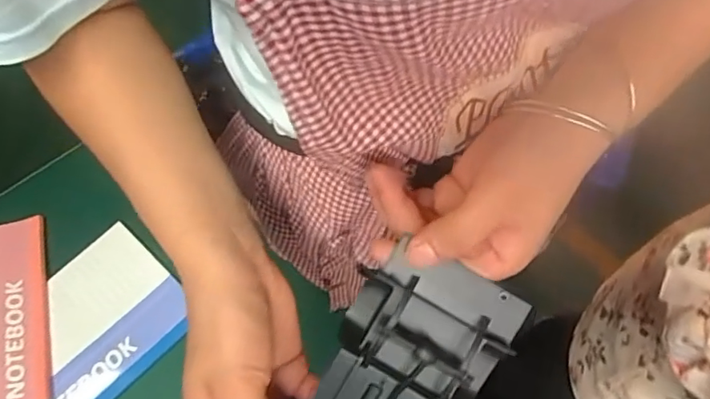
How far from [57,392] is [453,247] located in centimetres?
42.5

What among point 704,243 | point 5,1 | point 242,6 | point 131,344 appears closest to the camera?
point 242,6

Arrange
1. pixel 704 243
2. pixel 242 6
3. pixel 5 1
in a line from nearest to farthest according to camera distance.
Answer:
pixel 242 6 → pixel 5 1 → pixel 704 243

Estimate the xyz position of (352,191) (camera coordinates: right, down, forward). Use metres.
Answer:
(-0.002, -0.005, 0.379)

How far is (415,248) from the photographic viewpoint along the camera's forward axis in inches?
10.30

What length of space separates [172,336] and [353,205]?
0.849ft

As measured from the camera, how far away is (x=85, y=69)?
30.2 centimetres

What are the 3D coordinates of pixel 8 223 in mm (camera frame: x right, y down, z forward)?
(-362, 26, 551)

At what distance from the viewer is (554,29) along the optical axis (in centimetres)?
28.4

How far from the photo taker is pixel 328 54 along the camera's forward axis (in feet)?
0.699

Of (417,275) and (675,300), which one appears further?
(675,300)

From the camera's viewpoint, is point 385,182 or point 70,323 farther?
point 70,323

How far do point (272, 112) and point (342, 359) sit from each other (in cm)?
16.6

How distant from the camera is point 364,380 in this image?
0.891 ft

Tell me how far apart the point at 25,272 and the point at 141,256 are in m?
0.113

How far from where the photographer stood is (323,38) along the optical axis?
0.666ft

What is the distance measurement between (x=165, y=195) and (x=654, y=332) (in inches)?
17.79

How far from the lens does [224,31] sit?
357 millimetres

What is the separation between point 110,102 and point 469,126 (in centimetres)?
20.2

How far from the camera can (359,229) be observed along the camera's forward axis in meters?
0.410

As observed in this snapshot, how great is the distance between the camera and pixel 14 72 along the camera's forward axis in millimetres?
1427

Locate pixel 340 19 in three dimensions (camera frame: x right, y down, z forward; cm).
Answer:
(-0.5, -6.4, 19.3)

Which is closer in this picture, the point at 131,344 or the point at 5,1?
the point at 5,1
